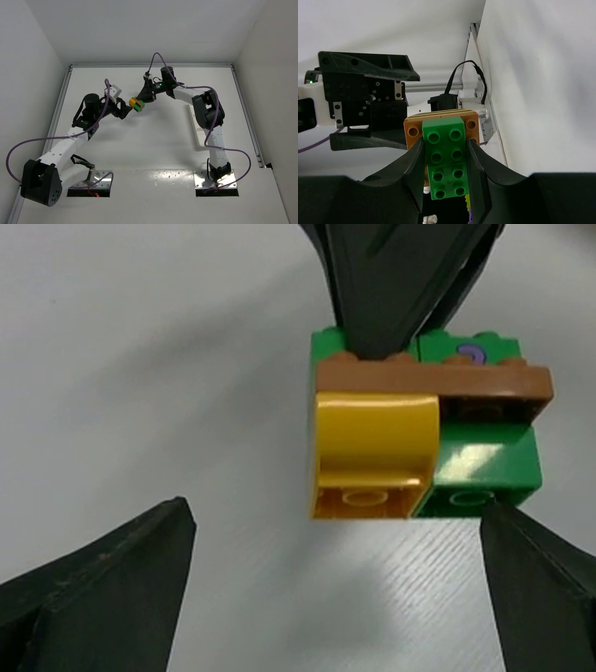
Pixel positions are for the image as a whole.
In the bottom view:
forward distance from the fingertips along the approach axis to the block at (424, 437) (m): 0.016
the block at (424, 437) lateral displacement from the gripper axis (m; positive means left): -0.022
